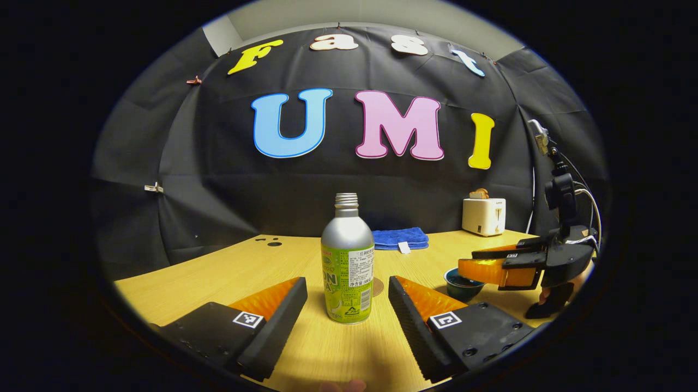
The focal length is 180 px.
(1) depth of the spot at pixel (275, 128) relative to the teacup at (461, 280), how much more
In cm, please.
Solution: 34
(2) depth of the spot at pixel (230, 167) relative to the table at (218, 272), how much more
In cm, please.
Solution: 27
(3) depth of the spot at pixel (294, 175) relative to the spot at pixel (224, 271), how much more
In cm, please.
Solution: 29
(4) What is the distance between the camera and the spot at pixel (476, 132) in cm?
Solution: 60
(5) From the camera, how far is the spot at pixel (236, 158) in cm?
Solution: 57
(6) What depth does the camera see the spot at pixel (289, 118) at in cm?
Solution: 55
